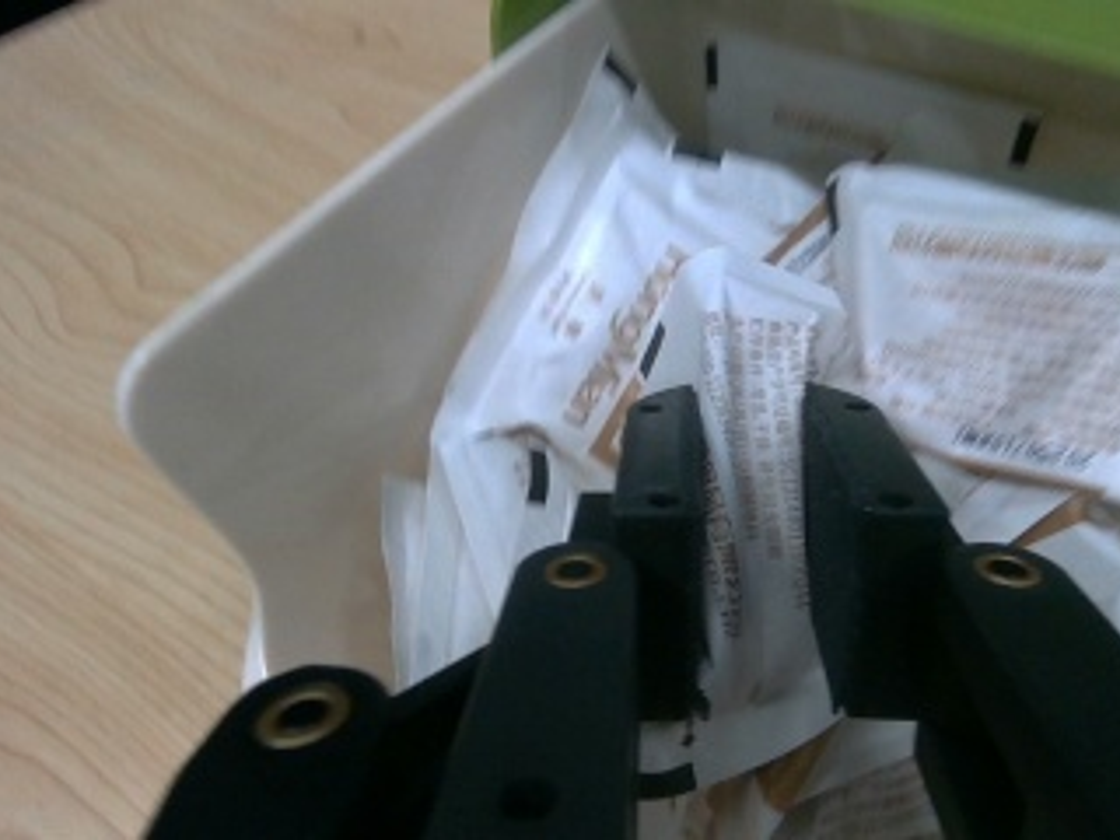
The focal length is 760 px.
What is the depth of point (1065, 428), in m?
0.114
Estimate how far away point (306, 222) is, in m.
0.100
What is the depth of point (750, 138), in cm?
16.8
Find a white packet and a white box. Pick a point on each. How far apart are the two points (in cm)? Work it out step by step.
White packet: at (1051, 320), depth ≈ 11.6 cm
White box: at (281, 386), depth ≈ 10.7 cm
Gap across the image ≈ 11.4 cm
Depth gap = 11.6 - 10.7 = 0.9 cm
Straight-line distance = √(gap across the image² + depth gap²) = √(11.4² + 0.9²) = 11.4 cm
